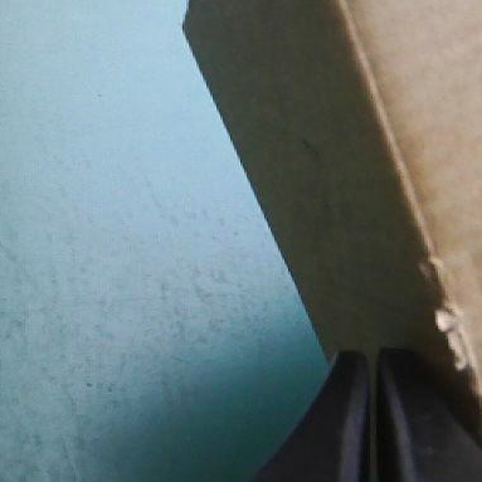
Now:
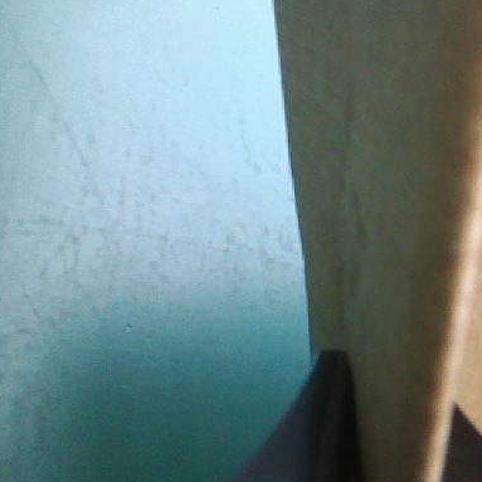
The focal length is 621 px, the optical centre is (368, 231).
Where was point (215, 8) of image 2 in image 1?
[99, 96]
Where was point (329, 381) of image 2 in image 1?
on the gripper
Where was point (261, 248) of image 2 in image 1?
[196, 287]
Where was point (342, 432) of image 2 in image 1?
on the gripper
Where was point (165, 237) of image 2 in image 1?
[103, 301]
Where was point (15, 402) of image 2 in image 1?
[0, 475]
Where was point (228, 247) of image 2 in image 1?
[164, 294]
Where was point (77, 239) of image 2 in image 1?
[21, 323]
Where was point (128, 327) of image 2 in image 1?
[88, 386]
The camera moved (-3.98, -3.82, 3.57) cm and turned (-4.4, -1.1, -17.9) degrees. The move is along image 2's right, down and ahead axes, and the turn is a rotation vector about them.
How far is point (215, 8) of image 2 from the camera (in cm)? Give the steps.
Same point in image 1: (99, 96)
Lens distortion: small
Without the rotation = (99, 96) rotated by (4.4, 1.1, 17.9) degrees = (169, -29)
Shift in x = 169 - 215 = -46 px
Pixels from centre = 169 - 368 = -199 px
Depth = (focal length * move right - pixels from centre * move ahead) / shift = (621 * (-3.98) - (-199) * 3.57) / (-46) = (-2471.58 - (-710.43)) / (-46) = -1761.15 / (-46) = 38.3 cm
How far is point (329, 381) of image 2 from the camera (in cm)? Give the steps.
Same point in image 1: it moves with the camera, so can't triangulate
Depth by eye ~ 10.1 cm
